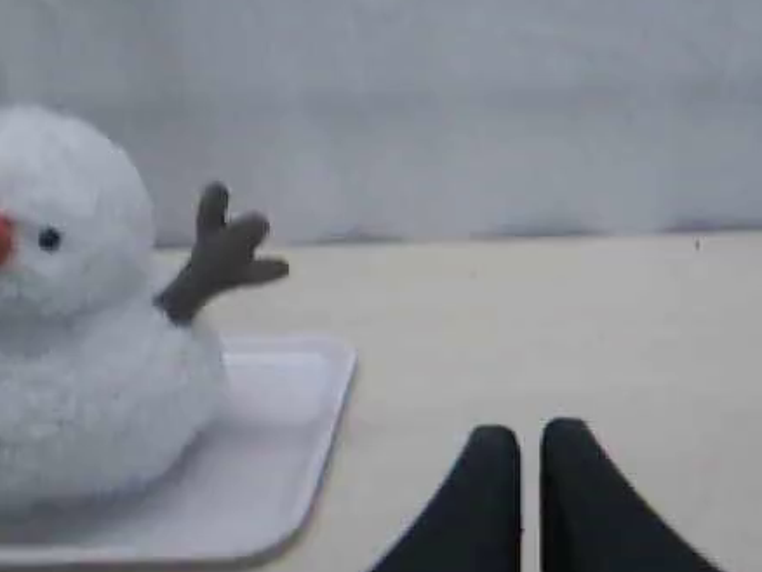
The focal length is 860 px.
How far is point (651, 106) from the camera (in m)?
0.69
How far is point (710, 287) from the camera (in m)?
0.64
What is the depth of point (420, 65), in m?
0.67
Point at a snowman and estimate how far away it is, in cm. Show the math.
Location: (51, 322)
Opposite edges: (114, 145), (114, 492)
Span in the image = 492 − 145 = 347 px
Physical span ≈ 16.9 cm
Distance from the camera = focal length × physical span ÷ span in the image = 860 × 16.9 ÷ 347 = 41.9 cm
